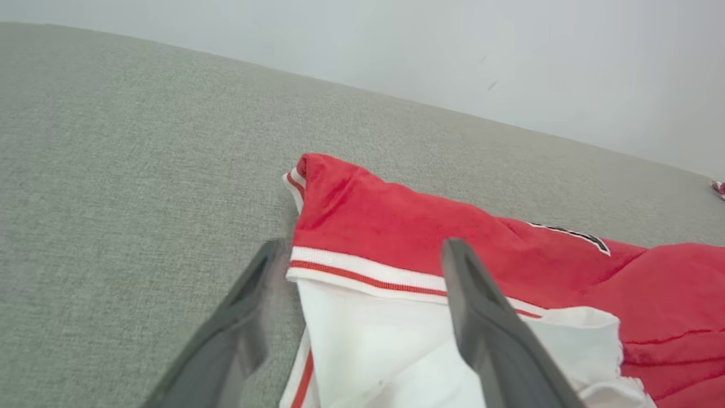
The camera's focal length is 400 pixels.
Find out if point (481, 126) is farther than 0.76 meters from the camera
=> No.
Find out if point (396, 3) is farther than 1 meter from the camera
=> No.
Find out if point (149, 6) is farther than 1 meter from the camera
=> No.
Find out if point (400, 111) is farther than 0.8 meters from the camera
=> No.
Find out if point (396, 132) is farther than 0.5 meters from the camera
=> No.
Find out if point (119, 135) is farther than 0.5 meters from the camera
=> No.
